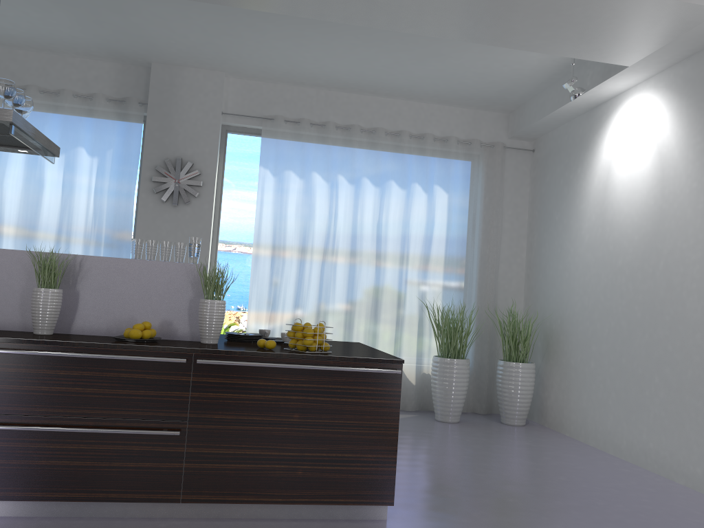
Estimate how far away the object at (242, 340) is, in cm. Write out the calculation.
Edges: (225, 339), (257, 340)
Actual size ≈ 19.8 cm
Size in pixels = √((257 − 225)² + (340 − 339)²) = 32 px
Focal length ≈ 610 px
Depth = focal length × actual size / size in pixels = 610 × 19.8 / 32 = 377.4 cm
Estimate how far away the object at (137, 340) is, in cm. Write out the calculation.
Edges: (114, 337), (161, 339)
Actual size ≈ 25.2 cm
Size in pixels = √((161 − 114)² + (339 − 337)²) = 47 px
Depth = focal length × actual size / size in pixels = 610 × 25.2 / 47 = 327.1 cm
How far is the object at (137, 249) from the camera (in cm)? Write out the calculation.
Edges: (138, 239), (137, 259)
Actual size ≈ 11.8 cm
Size in pixels = √((138 − 137)² + (259 − 239)²) = 20 px
Depth = focal length × actual size / size in pixels = 610 × 11.8 / 20 = 359.9 cm
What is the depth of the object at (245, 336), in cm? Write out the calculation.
Edges: (224, 335), (261, 336)
Actual size ≈ 23.0 cm
Size in pixels = √((261 − 224)² + (336 − 335)²) = 37 px
Depth = focal length × actual size / size in pixels = 610 × 23.0 / 37 = 379.2 cm
